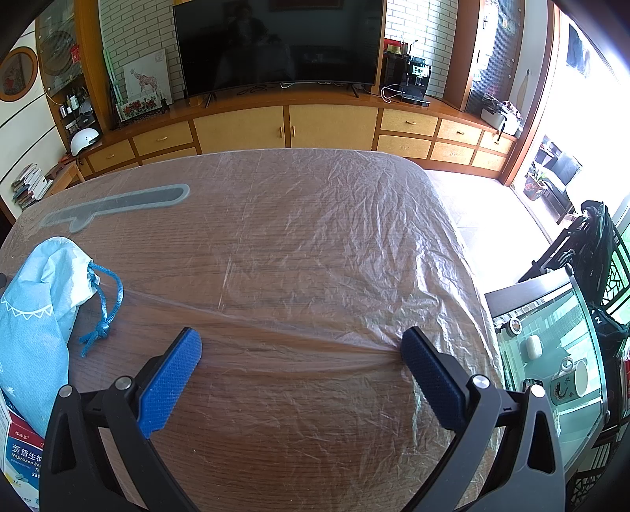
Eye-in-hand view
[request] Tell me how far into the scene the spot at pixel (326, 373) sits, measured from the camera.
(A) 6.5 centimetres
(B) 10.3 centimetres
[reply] (B)
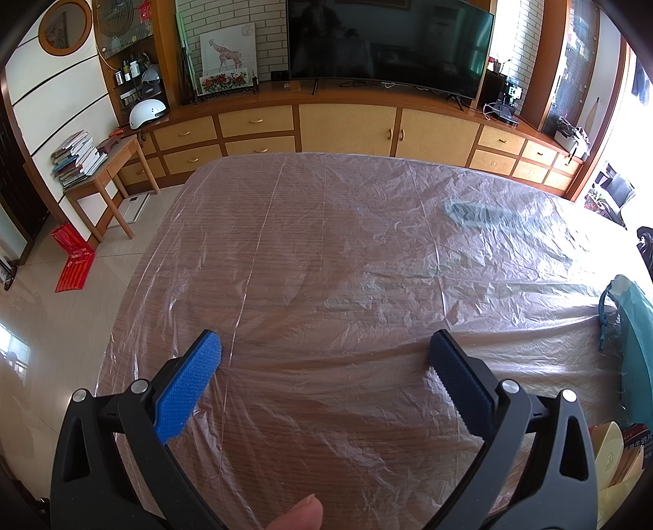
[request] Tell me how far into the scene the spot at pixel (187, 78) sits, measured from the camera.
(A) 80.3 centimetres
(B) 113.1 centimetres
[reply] (B)
